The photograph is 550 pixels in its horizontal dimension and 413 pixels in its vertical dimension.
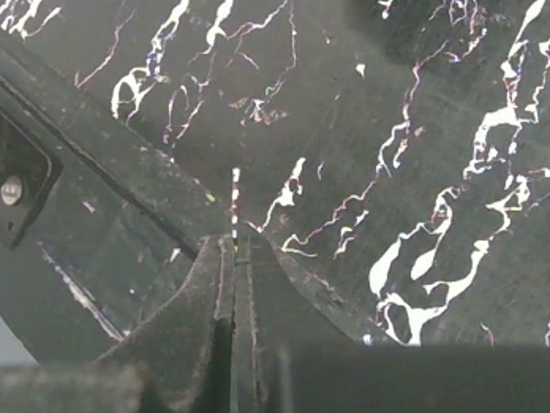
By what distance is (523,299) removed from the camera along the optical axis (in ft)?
0.93

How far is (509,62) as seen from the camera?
0.977ft

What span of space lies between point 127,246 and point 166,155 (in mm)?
59

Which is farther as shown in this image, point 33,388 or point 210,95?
point 210,95

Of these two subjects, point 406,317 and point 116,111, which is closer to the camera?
point 406,317

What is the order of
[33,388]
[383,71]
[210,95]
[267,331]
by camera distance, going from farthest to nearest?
[210,95], [383,71], [267,331], [33,388]

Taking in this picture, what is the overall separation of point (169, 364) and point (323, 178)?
26.4 cm

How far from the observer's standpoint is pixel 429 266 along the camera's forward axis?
307 millimetres

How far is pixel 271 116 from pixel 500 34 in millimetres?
121

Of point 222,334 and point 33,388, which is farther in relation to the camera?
point 222,334

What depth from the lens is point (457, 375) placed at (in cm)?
3.5

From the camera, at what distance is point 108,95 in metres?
0.43

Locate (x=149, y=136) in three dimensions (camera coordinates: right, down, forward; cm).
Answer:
(-7.5, -4.2, 40.4)

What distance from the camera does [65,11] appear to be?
18.14 inches

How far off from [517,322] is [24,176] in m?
0.33

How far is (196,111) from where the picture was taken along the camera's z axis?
0.39 meters

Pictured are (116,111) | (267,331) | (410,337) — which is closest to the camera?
(267,331)

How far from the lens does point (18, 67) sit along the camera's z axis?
482mm

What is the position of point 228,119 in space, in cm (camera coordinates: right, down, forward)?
(-2.6, -4.8, 37.4)

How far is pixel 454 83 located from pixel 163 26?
18.7cm

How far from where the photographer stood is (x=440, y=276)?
0.997 feet

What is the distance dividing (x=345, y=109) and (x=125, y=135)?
14.9 cm

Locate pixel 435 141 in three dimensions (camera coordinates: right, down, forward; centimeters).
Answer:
(7.2, -3.0, 31.2)
